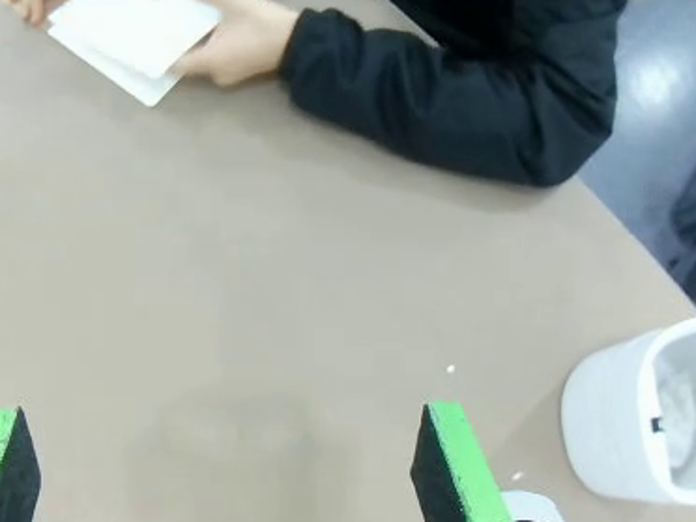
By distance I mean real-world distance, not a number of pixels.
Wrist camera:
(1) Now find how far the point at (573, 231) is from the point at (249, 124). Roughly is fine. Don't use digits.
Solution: Thirty-one centimetres
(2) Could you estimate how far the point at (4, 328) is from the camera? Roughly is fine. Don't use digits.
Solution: Fifty-two centimetres
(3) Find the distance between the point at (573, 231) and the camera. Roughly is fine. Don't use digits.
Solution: Sixty centimetres
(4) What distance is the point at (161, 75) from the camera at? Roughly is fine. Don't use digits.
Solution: Fifty-nine centimetres
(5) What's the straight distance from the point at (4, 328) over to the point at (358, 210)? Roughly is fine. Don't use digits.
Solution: Thirty-two centimetres
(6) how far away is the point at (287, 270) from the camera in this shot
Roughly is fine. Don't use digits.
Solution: Fifty-six centimetres
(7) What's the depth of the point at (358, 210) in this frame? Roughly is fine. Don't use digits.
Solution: Fifty-eight centimetres
